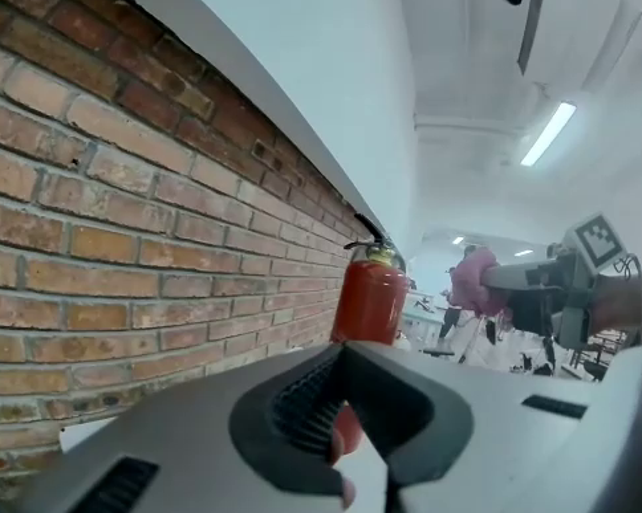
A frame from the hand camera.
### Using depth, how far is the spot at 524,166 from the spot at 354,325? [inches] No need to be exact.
Roughly 135 in.

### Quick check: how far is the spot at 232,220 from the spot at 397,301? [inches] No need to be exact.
Roughly 16 in.

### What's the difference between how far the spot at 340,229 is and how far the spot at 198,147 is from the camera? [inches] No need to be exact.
Roughly 26 in.

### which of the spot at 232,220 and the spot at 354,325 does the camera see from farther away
The spot at 232,220.

